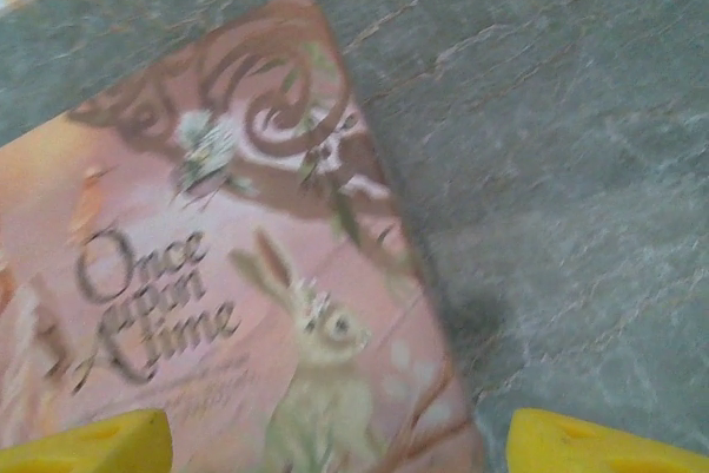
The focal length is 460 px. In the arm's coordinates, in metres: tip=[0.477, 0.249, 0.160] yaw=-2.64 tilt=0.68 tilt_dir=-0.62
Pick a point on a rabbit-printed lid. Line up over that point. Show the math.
Rabbit-printed lid: pixel (250, 320)
Where the gripper would land: (390, 398)
Gap right in the image ≈ -0.046 m
Gap up in the image ≈ 0.023 m
Image right, in the arm's axes = (cos(yaw), sin(yaw)) = (cos(-2.64), sin(-2.64)) = (-0.877, -0.481)
Image up, in the arm's axes = (-sin(yaw), cos(yaw)) = (0.481, -0.877)
Move = gap right × image right + gap up × image up = -0.046 × (-0.877, -0.481) + 0.023 × (0.481, -0.877) = (0.051, 0.002) m
Target = tip + move = (0.477, 0.249) + (0.051, 0.002) = (0.528, 0.251) m
Length of the move = √(0.051² + 0.002²) = 0.051 m
Lined up before the move (within 0.02 m)? 0.051 ≥ 0.02, so no
